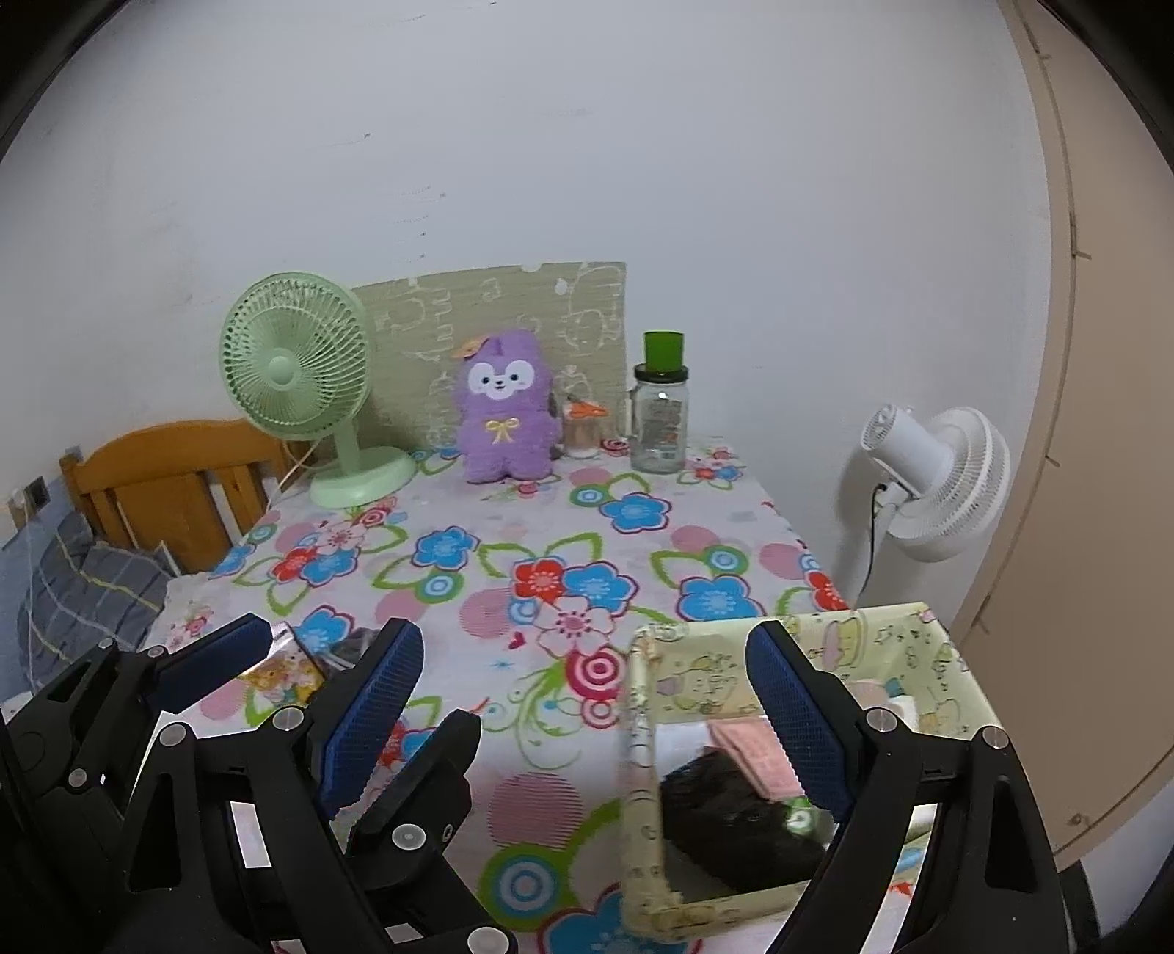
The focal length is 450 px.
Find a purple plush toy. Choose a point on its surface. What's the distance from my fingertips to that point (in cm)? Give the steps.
Where the fingertips would meet: at (586, 628), depth ≈ 12.9 cm
Purple plush toy: at (507, 435), depth ≈ 57.8 cm
Forward = object depth - fingertip depth = 57.8 - 12.9 = 44.9 cm
Right of the fingertips ≈ -9.9 cm
Down from the fingertips ≈ -12.4 cm
Straight-line distance = √(forward² + right² + down²) = √(44.9² + (-9.9)² + (-12.4)²) = 47.6 cm
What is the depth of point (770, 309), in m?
0.634
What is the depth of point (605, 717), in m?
0.288
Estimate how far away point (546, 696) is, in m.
0.304
